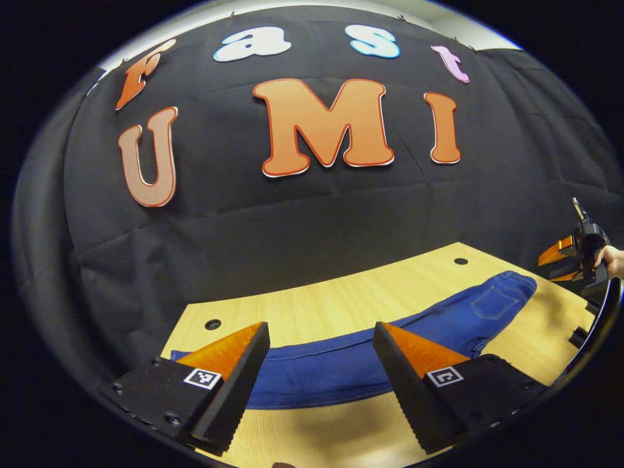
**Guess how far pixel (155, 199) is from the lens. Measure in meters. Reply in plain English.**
In this image, the depth of pixel (155, 199) is roughly 0.487 meters.

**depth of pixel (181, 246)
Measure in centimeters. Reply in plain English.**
Pixel (181, 246) appears at a camera distance of 56.6 centimeters.

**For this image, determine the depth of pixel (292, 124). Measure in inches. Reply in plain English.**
The camera sees pixel (292, 124) at a depth of 18.6 inches.

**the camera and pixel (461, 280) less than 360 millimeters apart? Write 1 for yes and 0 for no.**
0

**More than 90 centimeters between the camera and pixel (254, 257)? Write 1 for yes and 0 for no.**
0

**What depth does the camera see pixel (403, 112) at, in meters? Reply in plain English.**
From the viewpoint of this photo, pixel (403, 112) is 0.487 meters away.

